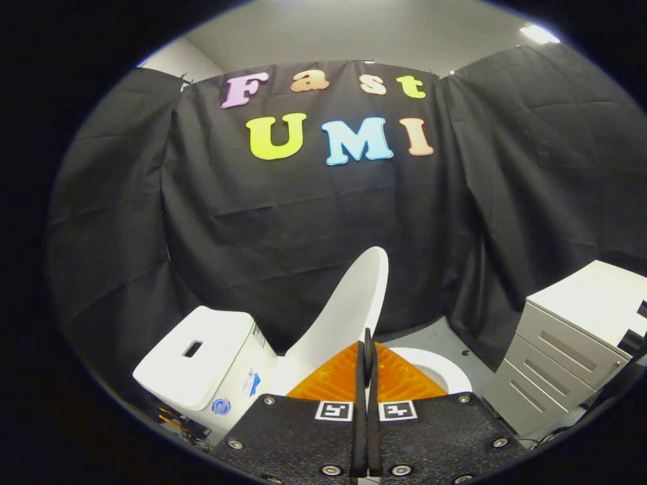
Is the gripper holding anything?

No, it appears empty.

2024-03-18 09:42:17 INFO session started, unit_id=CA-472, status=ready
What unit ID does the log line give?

CA-472

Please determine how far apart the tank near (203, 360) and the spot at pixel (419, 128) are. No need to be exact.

151 cm.

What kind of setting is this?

An indoor area enclosed by black curtains.

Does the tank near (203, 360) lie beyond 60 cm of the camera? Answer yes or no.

No.

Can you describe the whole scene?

A gripper with orange fingers and black-and-white markers points toward a white toilet with its lid raised. A white drawer cabinet stands on the right, and black cloth hangs around the area. Colourful letters on the cloth at the back spell "Fast UMI".

